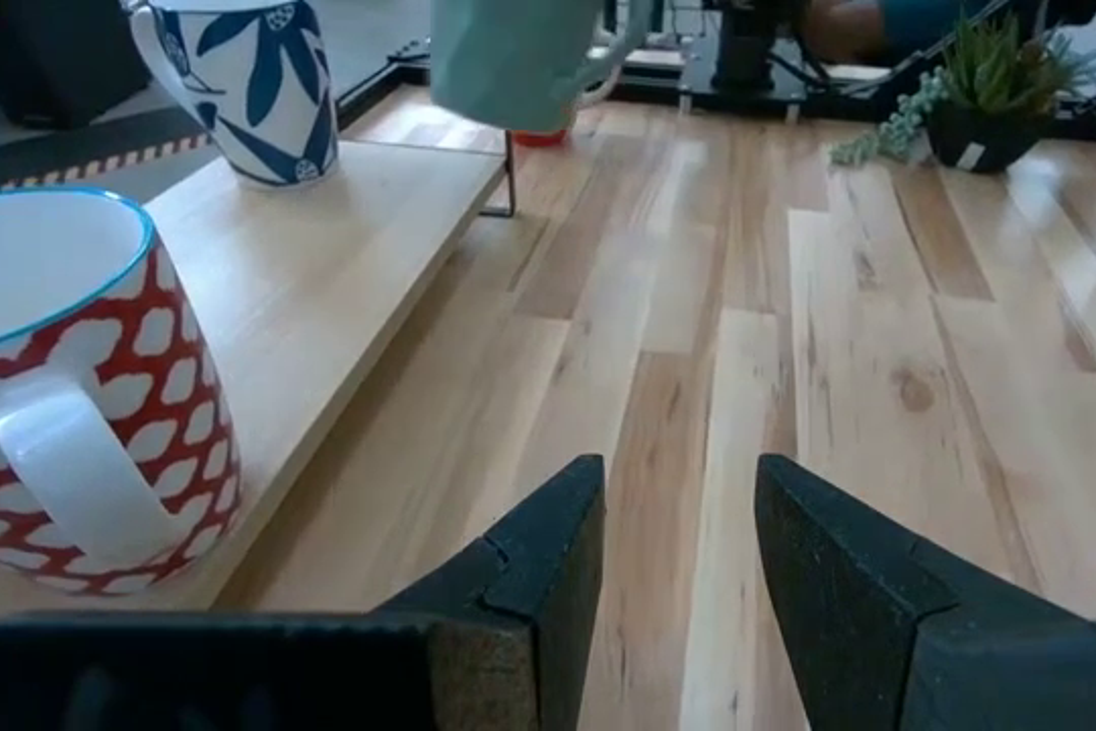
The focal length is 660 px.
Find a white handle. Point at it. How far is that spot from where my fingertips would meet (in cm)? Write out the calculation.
Where the fingertips would meet: at (691, 486), depth ≈ 11.0 cm
White handle: at (49, 429), depth ≈ 13.7 cm
Ahead = object depth − fingertip depth = 13.7 − 11.0 = 2.7 cm
Right of the fingertips ≈ -13.3 cm
Down from the fingertips ≈ -0.7 cm
Distance = √(ahead² + right² + down²) = √(2.7² + (-13.3)² + (-0.7)²) = 13.6 cm
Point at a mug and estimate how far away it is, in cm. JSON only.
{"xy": [108, 496], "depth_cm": 14.6}
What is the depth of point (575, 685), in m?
0.08
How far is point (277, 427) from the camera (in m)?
0.26
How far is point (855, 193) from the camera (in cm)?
53.4
